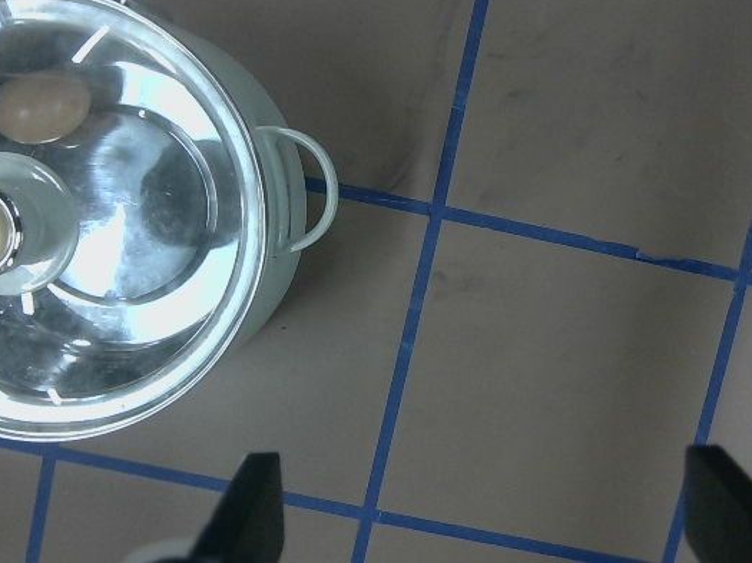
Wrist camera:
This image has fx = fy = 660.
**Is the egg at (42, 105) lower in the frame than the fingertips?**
No.

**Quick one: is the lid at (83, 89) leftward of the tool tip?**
Yes.

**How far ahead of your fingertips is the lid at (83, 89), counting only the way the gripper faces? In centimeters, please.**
To be level with the lid at (83, 89), the gripper must still advance 22.6 centimeters.

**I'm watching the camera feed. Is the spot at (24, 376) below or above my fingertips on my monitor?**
The spot at (24, 376) appears above the fingertips in the 2D image.

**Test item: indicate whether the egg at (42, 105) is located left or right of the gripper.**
To bring the tool in line with the egg at (42, 105), nudge it left.

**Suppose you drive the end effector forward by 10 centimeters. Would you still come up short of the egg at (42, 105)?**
Yes.

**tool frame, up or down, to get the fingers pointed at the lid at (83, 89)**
In gripper coordinates, pointing straight at the lid at (83, 89) requires the gripper to move up.

